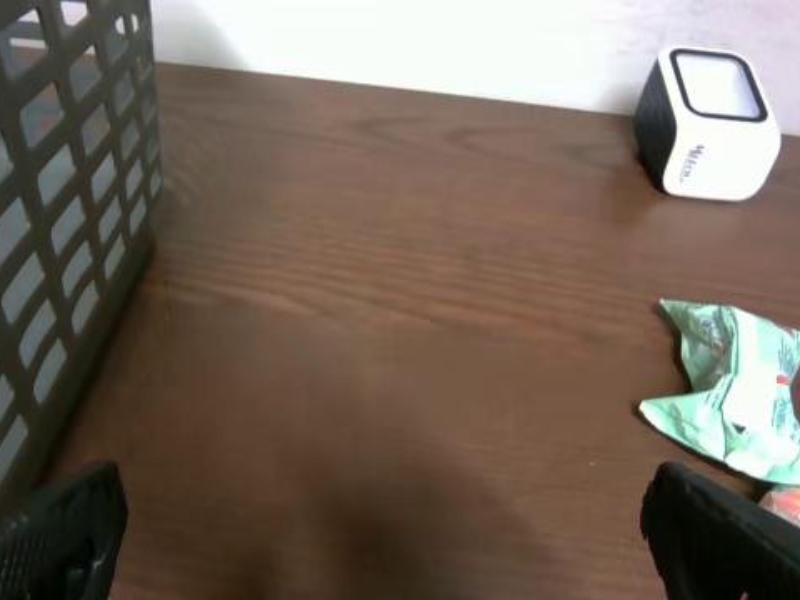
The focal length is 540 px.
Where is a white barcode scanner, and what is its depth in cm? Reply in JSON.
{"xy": [704, 124], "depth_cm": 41.9}
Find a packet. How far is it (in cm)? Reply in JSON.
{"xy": [734, 422], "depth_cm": 26.3}
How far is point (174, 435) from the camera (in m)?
0.25
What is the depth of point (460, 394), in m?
0.28
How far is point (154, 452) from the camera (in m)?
0.24
